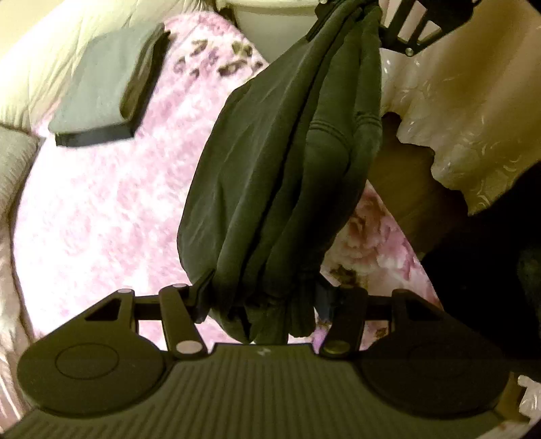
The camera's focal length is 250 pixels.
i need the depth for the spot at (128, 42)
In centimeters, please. Estimated at 41.9 centimeters.
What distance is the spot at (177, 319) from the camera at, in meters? Approximately 0.078 meters.
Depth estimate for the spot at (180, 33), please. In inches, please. Approximately 20.0 inches.
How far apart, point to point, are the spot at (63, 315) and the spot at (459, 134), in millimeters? It's about 1143 millimeters.
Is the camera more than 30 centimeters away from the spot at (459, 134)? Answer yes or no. yes
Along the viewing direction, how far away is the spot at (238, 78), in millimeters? Looks like 437 millimeters.
